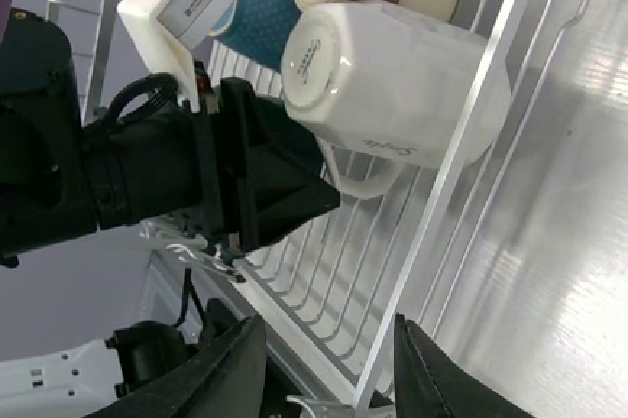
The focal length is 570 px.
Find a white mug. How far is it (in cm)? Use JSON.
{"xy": [375, 74], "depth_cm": 26.7}
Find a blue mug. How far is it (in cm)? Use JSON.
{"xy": [256, 25], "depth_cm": 36.8}
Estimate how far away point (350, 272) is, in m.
0.501
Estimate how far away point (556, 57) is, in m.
0.354
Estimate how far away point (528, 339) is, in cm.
36.8
